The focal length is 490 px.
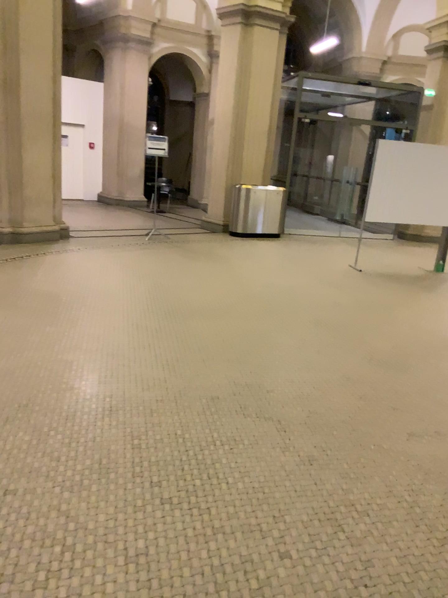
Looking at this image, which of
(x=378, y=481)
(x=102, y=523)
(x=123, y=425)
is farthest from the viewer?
(x=123, y=425)

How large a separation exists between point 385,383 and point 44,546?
8.41 ft

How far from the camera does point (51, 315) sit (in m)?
4.32

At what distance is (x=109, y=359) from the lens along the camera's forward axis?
139 inches

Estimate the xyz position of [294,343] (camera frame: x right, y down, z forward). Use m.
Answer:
(0.60, 0.43, 4.20)

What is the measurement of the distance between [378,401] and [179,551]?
186 cm

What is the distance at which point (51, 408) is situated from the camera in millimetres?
2822

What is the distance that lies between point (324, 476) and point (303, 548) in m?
0.52

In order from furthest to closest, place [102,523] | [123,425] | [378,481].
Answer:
1. [123,425]
2. [378,481]
3. [102,523]

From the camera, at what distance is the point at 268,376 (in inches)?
139

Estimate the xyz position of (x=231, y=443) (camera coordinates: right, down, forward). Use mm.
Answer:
(42, 815, 2654)

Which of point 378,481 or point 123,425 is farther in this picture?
point 123,425

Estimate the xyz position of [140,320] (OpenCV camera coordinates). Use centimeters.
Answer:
(-74, 25, 439)

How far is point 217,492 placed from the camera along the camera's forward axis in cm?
224

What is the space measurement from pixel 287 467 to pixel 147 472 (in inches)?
27.5

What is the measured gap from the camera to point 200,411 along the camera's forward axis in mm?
2961

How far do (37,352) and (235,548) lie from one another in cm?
220

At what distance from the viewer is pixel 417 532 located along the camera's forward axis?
83.1 inches

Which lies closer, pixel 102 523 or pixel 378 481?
pixel 102 523

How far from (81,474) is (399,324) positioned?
367 cm

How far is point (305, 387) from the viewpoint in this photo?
3402 millimetres

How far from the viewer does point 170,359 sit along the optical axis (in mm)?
3623
